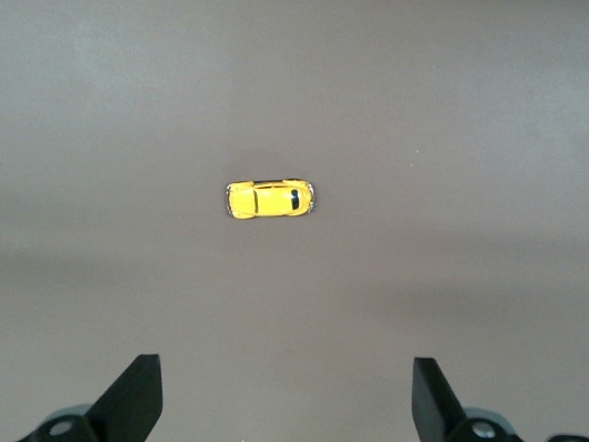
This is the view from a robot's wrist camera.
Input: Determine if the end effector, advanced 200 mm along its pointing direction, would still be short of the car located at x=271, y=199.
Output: Yes
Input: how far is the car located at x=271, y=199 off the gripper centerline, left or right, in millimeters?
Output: left by 45
